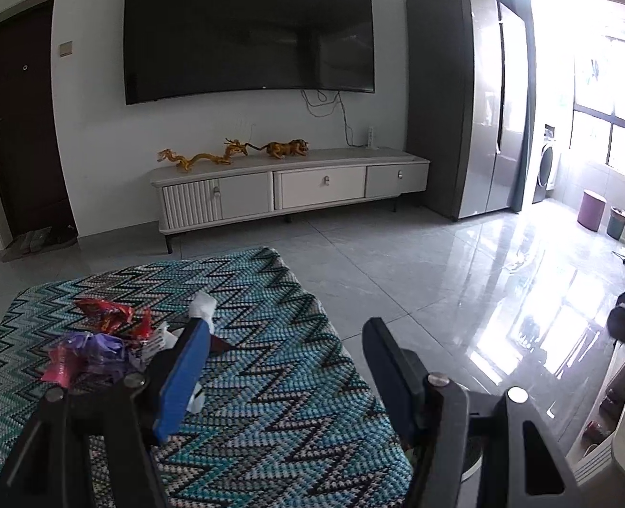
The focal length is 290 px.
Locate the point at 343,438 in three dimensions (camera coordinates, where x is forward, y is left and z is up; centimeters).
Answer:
(24.6, -3.5, -18.1)

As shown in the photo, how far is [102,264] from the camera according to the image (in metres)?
1.306

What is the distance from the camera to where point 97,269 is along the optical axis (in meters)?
1.253

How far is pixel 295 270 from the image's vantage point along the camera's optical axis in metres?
1.373

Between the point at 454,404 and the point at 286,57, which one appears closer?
the point at 454,404

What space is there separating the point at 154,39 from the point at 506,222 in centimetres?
272.4

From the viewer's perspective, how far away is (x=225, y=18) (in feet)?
3.857

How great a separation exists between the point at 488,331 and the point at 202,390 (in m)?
1.131

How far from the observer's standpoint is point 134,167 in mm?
1400

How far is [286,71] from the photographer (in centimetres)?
149.2

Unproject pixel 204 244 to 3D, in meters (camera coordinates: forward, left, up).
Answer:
(1.534, 0.593, 0.050)

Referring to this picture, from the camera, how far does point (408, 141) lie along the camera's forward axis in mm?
2144

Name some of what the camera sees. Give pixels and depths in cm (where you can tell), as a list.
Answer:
- TV (250, 28): 126.5 cm
- cloth (271, 405): 27.9 cm
- cabinet (291, 191): 161.7 cm
- door (26, 124)

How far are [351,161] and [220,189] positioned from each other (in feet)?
2.602

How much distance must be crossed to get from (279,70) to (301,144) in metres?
0.479

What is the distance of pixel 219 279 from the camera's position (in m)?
0.472

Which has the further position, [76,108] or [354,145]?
[354,145]

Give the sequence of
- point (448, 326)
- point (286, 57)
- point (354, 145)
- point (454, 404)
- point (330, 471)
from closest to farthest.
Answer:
1. point (454, 404)
2. point (330, 471)
3. point (448, 326)
4. point (286, 57)
5. point (354, 145)
